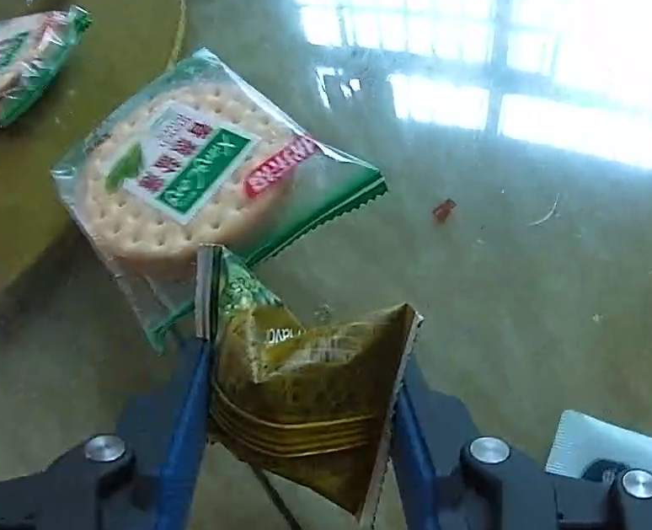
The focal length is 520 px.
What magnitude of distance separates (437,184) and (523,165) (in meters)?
0.04

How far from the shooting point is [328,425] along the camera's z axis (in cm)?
10.0

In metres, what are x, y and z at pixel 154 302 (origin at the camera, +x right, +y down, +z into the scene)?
(-0.050, 0.011, 0.146)

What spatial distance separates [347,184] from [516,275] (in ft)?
0.21

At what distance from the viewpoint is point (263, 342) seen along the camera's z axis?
105 millimetres

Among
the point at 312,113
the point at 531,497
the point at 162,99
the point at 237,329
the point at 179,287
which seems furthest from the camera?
the point at 312,113

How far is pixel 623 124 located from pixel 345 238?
12.0 centimetres

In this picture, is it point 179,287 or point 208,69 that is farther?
point 208,69

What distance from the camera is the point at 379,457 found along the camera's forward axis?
0.333ft

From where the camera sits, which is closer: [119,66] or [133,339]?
[133,339]

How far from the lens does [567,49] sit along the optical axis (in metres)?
0.19

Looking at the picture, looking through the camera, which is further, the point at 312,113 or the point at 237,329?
the point at 312,113

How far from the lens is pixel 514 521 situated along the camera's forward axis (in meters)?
0.06

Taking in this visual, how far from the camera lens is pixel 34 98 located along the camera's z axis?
21.3 centimetres

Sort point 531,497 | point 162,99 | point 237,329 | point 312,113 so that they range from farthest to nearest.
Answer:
point 312,113, point 162,99, point 237,329, point 531,497

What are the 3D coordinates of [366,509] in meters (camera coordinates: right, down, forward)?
(0.009, 0.054, 0.106)

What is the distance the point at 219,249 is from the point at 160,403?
0.04 meters

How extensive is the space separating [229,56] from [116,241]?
0.372 feet

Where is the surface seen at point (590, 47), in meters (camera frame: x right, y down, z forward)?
(0.118, -0.092, 0.192)

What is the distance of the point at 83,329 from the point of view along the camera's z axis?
188 millimetres

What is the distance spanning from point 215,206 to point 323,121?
0.242ft

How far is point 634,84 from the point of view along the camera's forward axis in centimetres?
18.0

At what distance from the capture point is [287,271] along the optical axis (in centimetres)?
18.2
